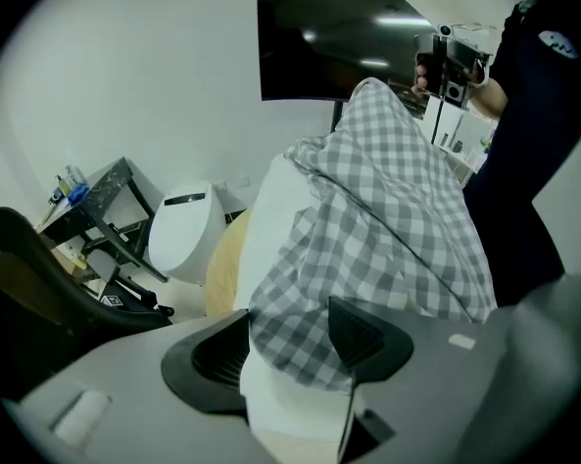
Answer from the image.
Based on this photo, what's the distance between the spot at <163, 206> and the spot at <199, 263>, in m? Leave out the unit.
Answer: 0.481
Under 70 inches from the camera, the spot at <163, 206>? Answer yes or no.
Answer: yes
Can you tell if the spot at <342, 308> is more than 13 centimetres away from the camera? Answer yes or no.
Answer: no
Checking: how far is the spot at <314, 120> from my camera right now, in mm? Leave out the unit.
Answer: 918
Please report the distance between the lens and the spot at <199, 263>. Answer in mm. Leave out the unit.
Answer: 707
